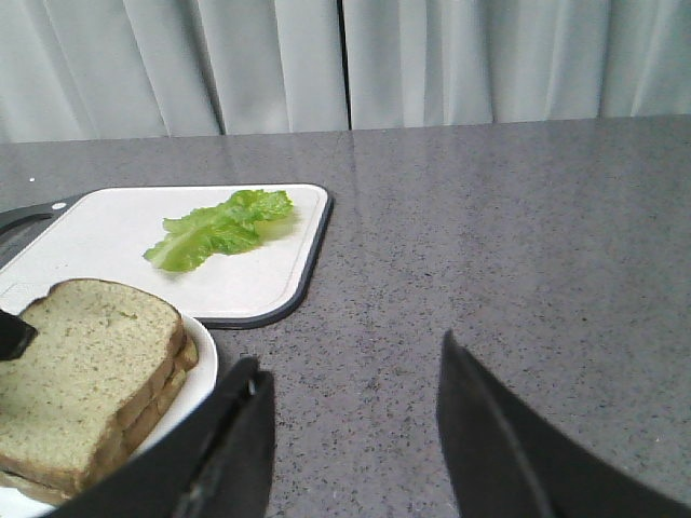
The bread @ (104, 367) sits 27.9 cm from the gripper's fingertips.
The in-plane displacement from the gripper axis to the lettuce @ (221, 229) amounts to 12.4 cm to the left and 9.6 cm down.
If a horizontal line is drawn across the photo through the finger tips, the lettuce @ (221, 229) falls above it.
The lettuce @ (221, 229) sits 42.5 cm from the gripper's fingertips.
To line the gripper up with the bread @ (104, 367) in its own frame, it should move 15.7 cm to the left and 12.2 cm down.
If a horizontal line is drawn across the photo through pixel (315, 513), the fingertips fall above it.
